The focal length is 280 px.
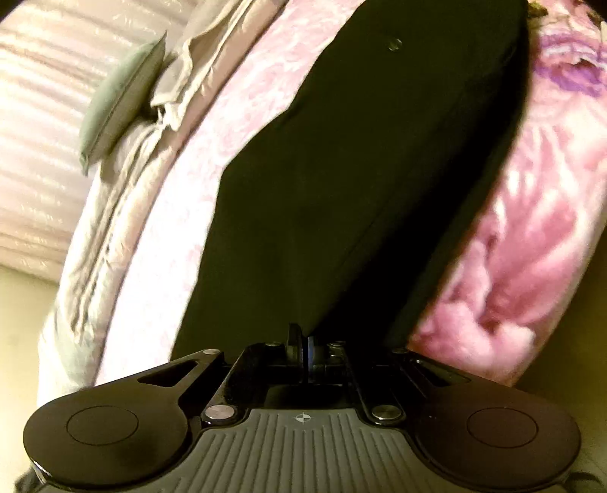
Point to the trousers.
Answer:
(360, 170)

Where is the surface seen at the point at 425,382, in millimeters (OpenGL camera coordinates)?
(34, -32, -67)

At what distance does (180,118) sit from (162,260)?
344mm

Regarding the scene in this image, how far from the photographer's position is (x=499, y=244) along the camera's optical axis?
15.1 centimetres

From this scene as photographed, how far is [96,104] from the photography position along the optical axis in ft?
1.692

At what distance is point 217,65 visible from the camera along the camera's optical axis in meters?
0.554

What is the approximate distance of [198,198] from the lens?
47.8 cm

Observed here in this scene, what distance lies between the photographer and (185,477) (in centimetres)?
3.7

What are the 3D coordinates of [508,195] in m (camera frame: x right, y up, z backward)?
(0.139, 0.046, -0.147)

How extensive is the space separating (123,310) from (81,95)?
49.67 inches

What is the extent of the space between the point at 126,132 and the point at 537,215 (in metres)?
0.840

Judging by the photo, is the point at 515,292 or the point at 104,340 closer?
the point at 515,292

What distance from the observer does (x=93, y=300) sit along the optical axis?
73.2 cm

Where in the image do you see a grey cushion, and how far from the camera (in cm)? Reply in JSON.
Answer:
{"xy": [121, 94], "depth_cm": 52.1}

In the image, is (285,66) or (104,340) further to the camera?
(104,340)

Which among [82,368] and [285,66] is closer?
[285,66]

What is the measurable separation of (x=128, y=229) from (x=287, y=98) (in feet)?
1.884

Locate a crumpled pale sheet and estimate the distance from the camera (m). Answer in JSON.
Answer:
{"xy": [197, 49], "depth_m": 0.516}

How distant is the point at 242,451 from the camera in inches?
1.78

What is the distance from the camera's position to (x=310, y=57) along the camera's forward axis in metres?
0.356
